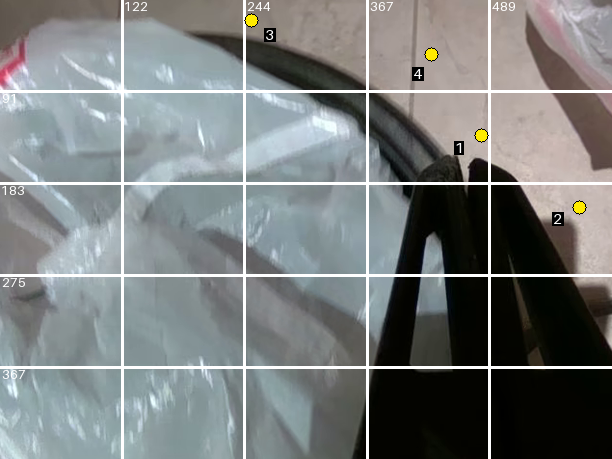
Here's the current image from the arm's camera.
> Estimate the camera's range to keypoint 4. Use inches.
21.1
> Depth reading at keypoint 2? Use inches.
19.2
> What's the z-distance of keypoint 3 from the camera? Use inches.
23.4
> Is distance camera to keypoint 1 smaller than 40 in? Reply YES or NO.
YES.
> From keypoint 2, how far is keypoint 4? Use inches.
7.4
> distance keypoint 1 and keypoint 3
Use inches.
9.7
